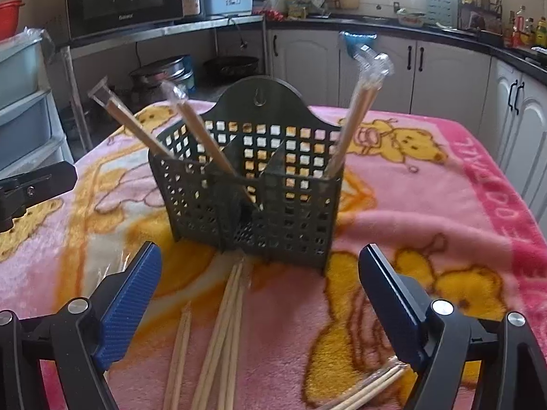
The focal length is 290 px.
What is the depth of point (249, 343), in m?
0.20
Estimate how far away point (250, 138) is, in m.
0.30
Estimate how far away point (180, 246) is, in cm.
30.4
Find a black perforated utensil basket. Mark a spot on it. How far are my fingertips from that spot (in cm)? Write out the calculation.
Where the fingertips would meet: at (262, 252), depth ≈ 12.9 cm
Black perforated utensil basket: at (280, 148), depth ≈ 27.3 cm
Ahead = object depth − fingertip depth = 27.3 − 12.9 = 14.4 cm
Right of the fingertips ≈ 1.8 cm
Down from the fingertips ≈ -5.9 cm
Distance = √(ahead² + right² + down²) = √(14.4² + 1.8² + (-5.9)²) = 15.7 cm
